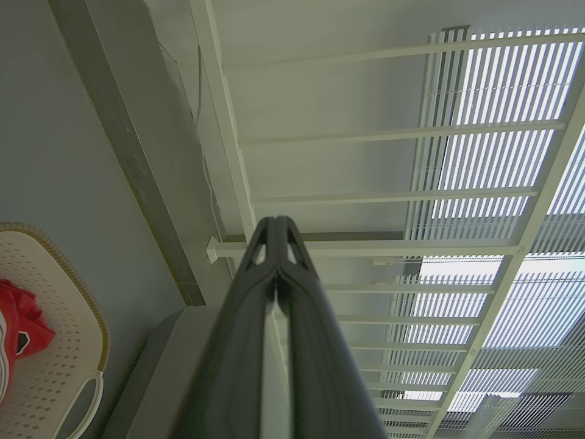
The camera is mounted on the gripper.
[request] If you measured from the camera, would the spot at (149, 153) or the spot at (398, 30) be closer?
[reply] The spot at (149, 153)
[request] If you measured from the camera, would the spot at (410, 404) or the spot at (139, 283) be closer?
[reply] The spot at (139, 283)
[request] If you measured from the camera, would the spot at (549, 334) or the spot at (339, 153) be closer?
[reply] The spot at (339, 153)
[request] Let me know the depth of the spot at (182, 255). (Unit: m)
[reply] Around 0.851 meters
